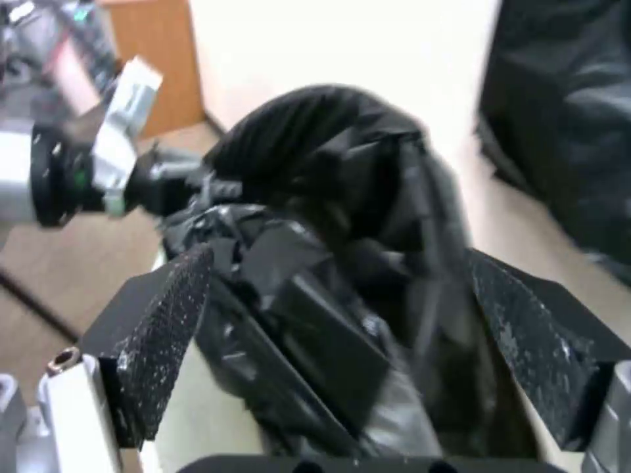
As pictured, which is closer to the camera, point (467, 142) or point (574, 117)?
point (574, 117)

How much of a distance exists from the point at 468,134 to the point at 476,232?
0.420 feet

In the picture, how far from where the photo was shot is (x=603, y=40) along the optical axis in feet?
1.023

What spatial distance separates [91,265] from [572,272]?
1.191 m

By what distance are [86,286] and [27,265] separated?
232mm

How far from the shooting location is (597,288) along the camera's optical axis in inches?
16.89

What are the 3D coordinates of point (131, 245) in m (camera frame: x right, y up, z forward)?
(-0.601, -0.020, 1.048)

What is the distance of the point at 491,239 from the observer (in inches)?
21.08

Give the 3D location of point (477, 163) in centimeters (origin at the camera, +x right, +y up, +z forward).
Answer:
(26.8, 9.1, 52.3)

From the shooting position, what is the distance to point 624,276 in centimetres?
29.9

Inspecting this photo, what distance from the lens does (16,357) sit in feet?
2.544

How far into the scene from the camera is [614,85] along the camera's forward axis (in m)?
0.302

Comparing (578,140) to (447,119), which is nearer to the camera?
(578,140)

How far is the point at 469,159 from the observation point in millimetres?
532

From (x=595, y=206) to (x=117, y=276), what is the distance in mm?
1089

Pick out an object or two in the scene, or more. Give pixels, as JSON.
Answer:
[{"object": "bag", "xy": [342, 217]}]

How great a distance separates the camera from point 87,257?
3.320ft
